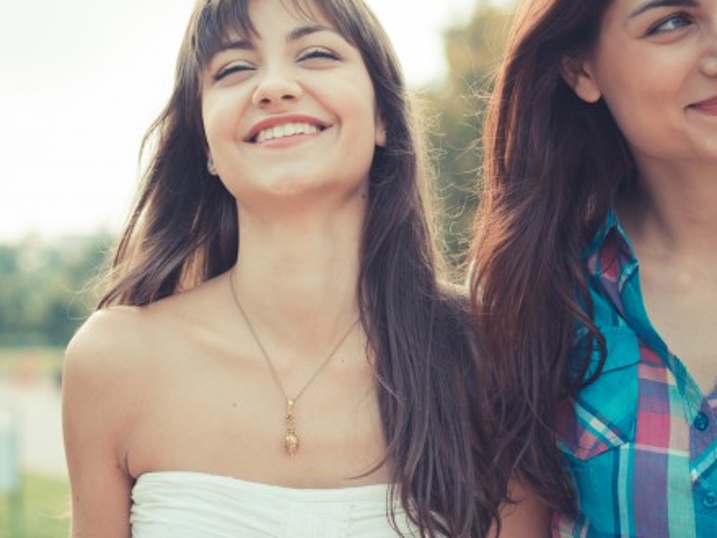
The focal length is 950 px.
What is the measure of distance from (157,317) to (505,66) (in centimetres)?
115

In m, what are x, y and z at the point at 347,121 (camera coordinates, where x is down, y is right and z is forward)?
(-0.37, -0.03, 2.41)

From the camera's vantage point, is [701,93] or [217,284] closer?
[701,93]

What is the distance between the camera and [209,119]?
2421 mm

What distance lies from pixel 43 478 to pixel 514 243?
14.2 meters

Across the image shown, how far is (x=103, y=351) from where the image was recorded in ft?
7.98

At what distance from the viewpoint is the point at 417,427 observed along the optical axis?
2321 millimetres

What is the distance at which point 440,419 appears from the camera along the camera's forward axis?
93.8 inches

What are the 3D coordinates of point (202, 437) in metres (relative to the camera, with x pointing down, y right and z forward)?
(0.42, -0.39, 2.36)

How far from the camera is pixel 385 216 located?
8.70 feet

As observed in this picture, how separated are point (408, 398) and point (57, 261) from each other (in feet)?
43.7

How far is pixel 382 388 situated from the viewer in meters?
2.44

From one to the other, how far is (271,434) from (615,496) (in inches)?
32.3

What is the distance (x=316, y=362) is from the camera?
250cm

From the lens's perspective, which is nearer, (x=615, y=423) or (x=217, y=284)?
(x=615, y=423)

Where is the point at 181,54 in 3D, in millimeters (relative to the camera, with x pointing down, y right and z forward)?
(-591, -488, 2608)

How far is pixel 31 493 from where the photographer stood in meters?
13.8

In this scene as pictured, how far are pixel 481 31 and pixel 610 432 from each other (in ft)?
47.2

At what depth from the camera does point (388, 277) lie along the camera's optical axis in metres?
2.57

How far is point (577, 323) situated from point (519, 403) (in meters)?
0.25
